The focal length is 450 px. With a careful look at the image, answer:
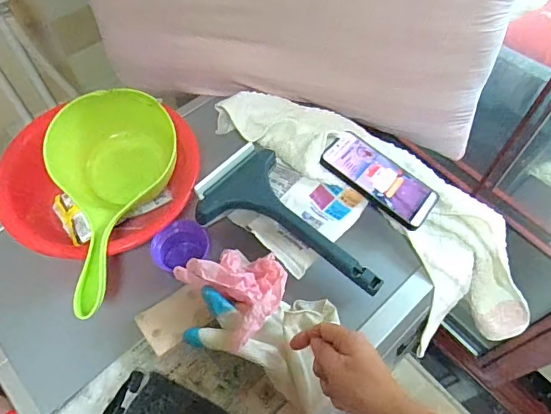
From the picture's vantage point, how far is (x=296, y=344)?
0.48 metres

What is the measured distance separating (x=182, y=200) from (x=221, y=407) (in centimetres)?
24.3

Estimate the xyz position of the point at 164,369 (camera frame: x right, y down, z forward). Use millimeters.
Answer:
(-127, 187, 516)

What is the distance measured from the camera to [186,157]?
1.886 feet

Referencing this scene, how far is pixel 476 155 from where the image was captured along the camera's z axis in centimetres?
110.4

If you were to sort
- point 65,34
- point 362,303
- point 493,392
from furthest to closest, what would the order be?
point 493,392 > point 65,34 > point 362,303

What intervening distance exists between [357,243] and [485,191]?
397mm

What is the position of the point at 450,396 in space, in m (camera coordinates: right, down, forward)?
(0.513, 0.555, 1.297)

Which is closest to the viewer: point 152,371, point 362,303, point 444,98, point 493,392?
point 152,371

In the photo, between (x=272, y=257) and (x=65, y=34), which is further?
(x=65, y=34)

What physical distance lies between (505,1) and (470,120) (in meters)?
0.17

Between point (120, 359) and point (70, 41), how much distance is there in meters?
0.76

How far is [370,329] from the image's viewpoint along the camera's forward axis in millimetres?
545

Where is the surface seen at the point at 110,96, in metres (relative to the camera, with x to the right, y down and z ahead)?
(-0.207, -0.140, 0.565)

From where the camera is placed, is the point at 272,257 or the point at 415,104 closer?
the point at 272,257

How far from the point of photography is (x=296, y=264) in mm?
550

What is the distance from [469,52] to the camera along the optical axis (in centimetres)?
57.2

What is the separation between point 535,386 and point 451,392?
23.2 centimetres

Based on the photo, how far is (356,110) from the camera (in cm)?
69.0

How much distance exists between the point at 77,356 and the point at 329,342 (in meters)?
0.30

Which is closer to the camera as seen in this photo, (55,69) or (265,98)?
(265,98)

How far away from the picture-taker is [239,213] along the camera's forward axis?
594mm

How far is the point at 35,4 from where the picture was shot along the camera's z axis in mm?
898
